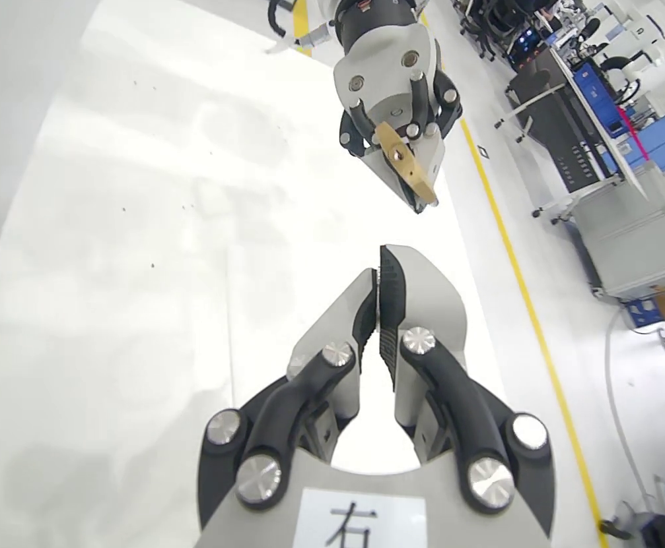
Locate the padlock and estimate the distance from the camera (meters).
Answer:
[409, 166], 0.171 meters

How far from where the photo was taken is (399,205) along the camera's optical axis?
513mm

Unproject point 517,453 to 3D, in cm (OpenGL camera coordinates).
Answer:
(4.0, -3.9, -6.2)

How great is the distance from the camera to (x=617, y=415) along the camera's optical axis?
1.90 meters

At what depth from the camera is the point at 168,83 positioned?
1.364ft

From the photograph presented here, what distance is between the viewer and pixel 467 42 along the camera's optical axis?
351.7 centimetres

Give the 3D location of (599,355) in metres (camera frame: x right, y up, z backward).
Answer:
(2.013, -0.622, -2.098)

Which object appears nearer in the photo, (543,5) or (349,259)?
(349,259)

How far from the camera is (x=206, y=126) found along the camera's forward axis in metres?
0.41

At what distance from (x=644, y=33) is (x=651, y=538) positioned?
4165 mm

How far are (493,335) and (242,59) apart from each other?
1.67 meters

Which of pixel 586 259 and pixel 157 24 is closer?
pixel 157 24

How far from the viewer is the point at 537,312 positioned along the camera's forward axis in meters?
1.92

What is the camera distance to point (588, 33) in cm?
279.0

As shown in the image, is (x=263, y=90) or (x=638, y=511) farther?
(x=638, y=511)

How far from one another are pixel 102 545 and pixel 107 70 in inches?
19.39

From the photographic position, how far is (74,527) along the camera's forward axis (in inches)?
8.80

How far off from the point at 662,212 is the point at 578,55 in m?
2.16
